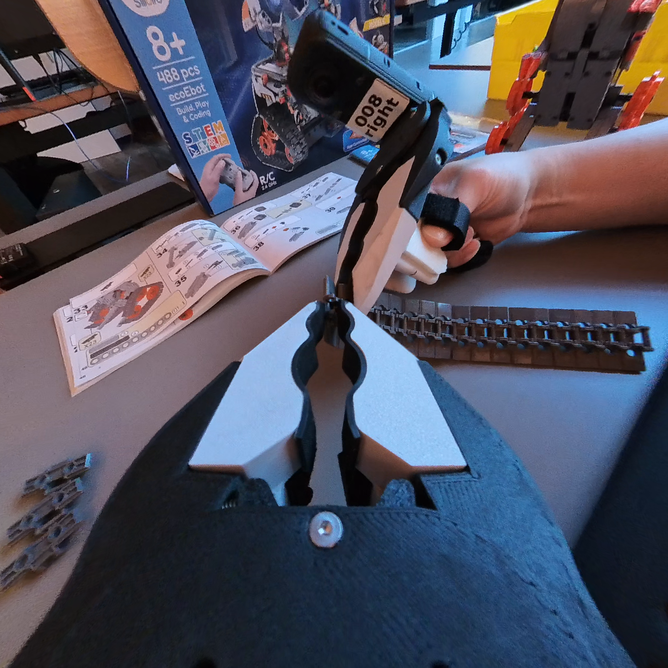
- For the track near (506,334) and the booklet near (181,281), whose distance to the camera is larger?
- the booklet
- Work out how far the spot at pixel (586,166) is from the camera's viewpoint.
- around 205mm
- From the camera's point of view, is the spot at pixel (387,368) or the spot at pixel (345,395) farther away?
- the spot at pixel (345,395)
